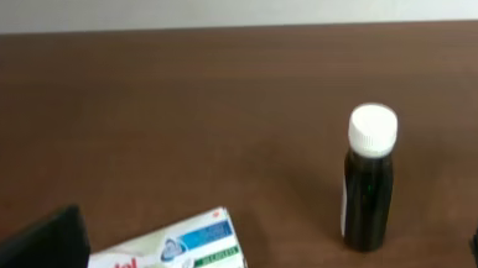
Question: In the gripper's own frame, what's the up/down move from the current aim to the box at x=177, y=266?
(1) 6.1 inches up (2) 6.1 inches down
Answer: 2

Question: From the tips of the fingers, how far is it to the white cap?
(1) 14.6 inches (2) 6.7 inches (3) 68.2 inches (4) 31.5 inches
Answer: 2

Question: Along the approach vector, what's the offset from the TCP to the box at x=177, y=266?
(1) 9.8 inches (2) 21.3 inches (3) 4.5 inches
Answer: 3

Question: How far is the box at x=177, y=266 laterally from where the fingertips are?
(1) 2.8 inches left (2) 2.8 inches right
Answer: 1

